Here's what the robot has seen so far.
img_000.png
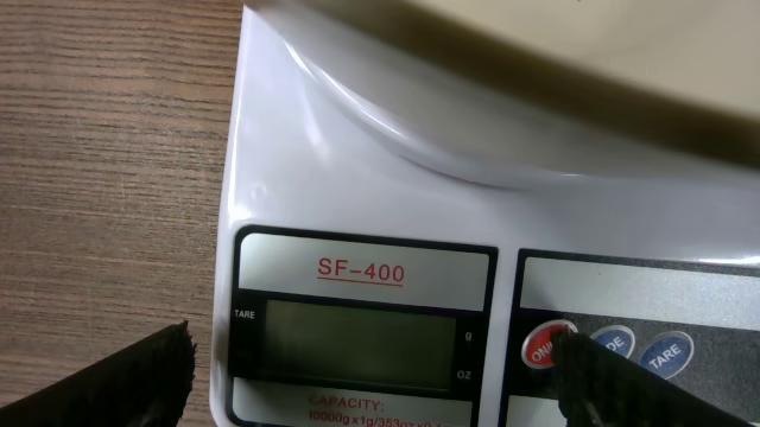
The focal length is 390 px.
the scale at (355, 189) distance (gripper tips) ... 0.041 m
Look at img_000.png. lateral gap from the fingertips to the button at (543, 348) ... right 0.043 m
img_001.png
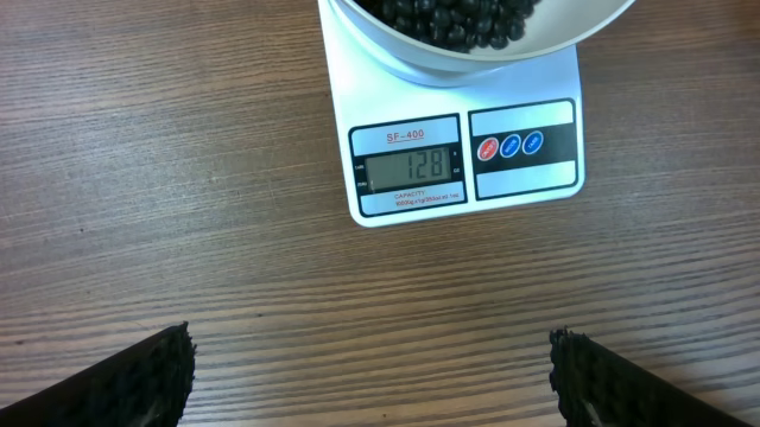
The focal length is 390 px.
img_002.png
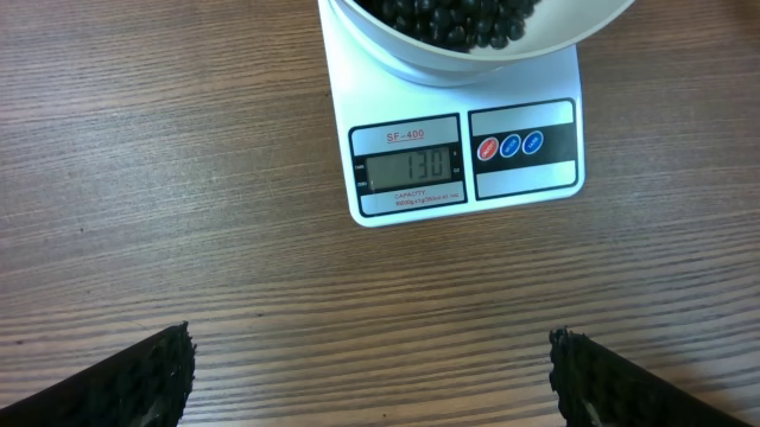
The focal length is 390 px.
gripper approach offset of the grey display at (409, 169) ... 0.154 m
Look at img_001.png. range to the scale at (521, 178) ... 0.243 m
